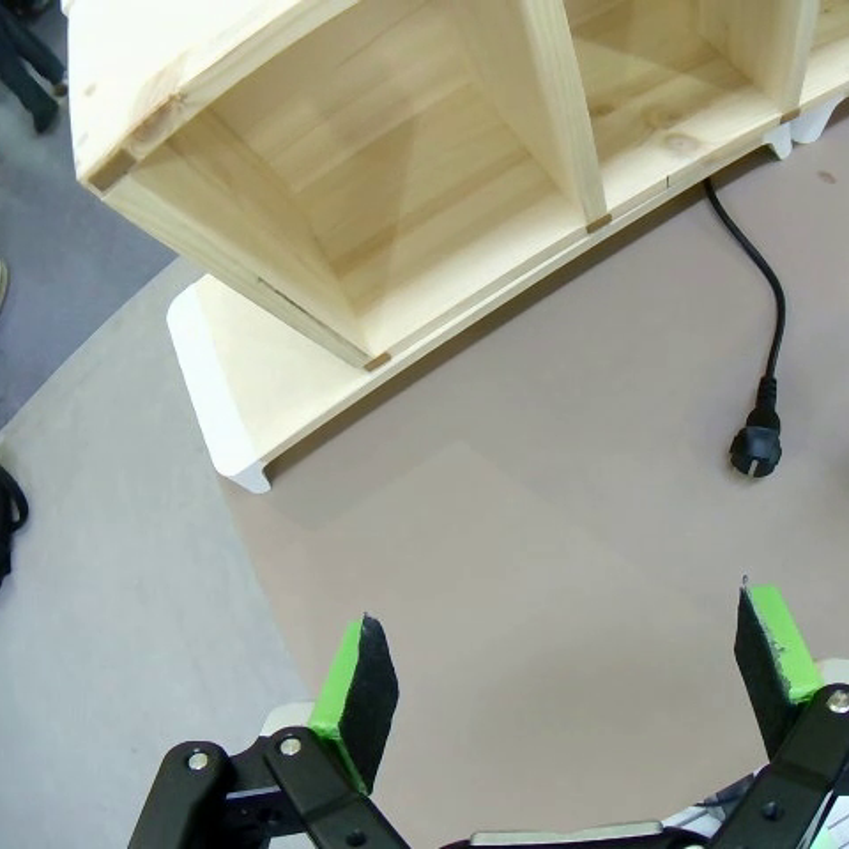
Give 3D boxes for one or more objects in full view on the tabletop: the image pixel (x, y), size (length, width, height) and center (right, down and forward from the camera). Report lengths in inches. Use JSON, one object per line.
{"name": "black power plug", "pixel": [756, 450], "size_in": [2.7, 1.3, 1.8], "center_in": [9.3, 0.1, 15.8]}

